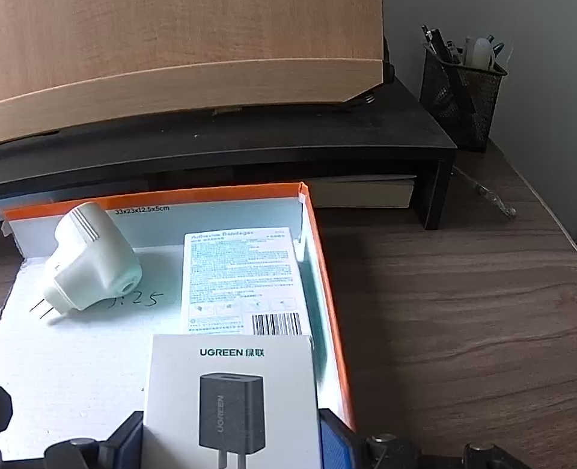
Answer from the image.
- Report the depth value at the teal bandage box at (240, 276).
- 0.258 m
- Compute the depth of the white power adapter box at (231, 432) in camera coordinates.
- 0.115 m
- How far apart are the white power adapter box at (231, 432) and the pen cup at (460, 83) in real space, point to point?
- 0.416 m
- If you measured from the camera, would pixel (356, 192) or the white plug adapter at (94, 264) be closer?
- the white plug adapter at (94, 264)
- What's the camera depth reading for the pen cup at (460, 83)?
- 0.416 m
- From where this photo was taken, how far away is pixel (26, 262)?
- 0.312 m
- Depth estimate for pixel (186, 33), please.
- 0.310 m
